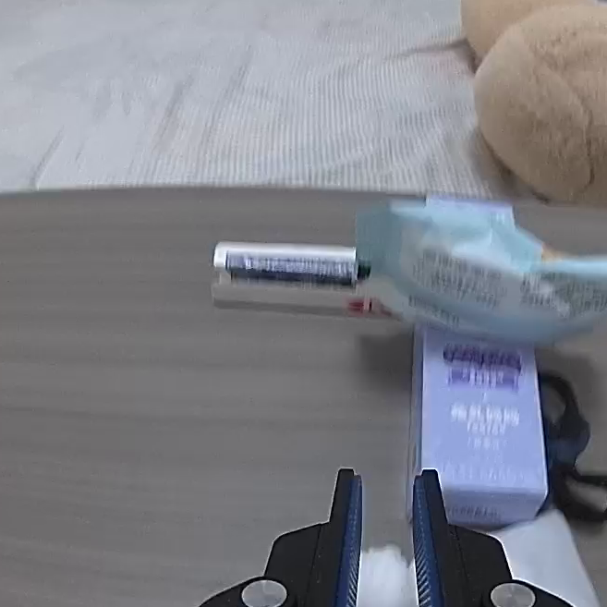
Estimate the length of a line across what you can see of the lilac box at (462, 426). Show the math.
Physical size ≈ 4.5 cm
Edges: (414, 424), (541, 430)
Size in the image = √((541 - 414)² + (430 - 424)²) = 127 px
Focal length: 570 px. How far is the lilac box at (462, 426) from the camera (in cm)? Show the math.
Depth = focal length · physical size / size in the image = 570 · 4.5 / 127 = 20.2 cm
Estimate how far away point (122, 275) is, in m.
0.26
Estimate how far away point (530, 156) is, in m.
0.42
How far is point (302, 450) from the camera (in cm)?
21.3
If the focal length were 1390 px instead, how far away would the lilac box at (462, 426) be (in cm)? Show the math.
Depth = focal length · physical size / size in the image = 1390 · 4.5 / 127 = 49.3 cm
